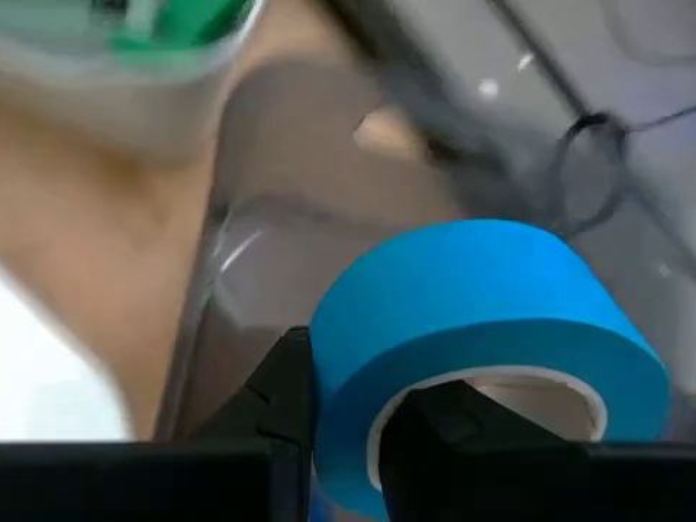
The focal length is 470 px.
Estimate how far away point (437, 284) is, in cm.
7.4
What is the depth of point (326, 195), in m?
0.199
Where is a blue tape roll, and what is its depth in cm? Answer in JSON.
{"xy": [473, 295], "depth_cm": 7.1}
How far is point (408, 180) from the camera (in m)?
0.210
